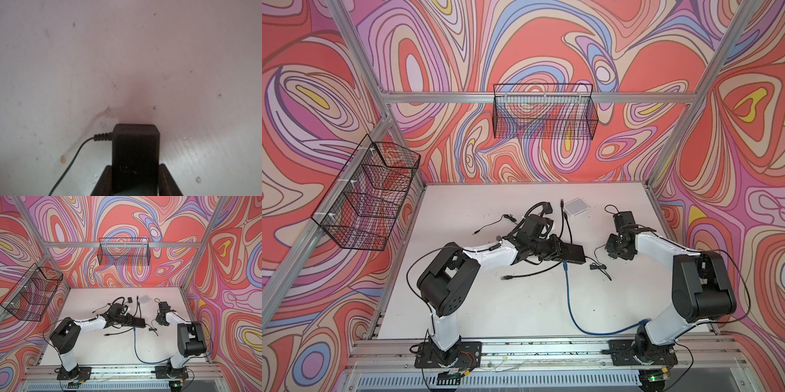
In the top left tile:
lens-to-point at (2, 115) distance: 13 cm
more remote of the black power adapter at (136, 153) and the point at (139, 86): The point at (139, 86)
further back: the point at (148, 152) or the point at (45, 186): The point at (45, 186)
measured depth of the point at (39, 49): 12 cm
depth of the point at (91, 157): 12 cm
the black power adapter at (136, 153) to the point at (91, 157) straight line: 6 cm
the point at (47, 20) observed depth: 11 cm
3D dist the point at (47, 20) to the point at (139, 86): 10 cm
